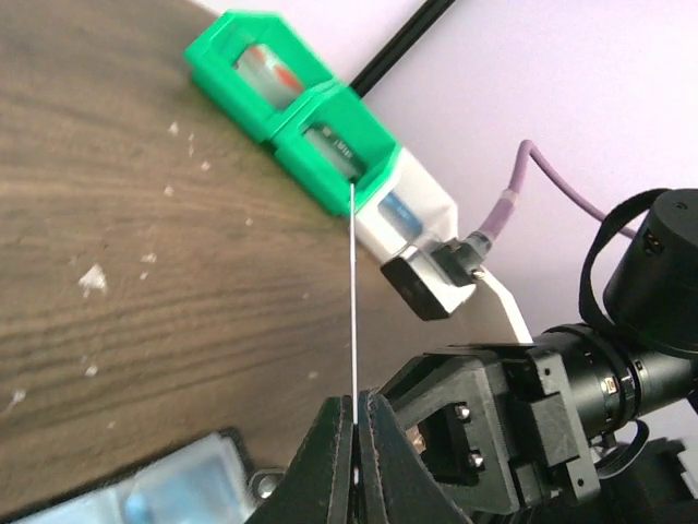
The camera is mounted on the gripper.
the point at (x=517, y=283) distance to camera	75.3 cm
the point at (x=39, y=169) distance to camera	26.8 cm
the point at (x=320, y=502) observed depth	5.4 cm
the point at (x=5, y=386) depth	19.2 cm
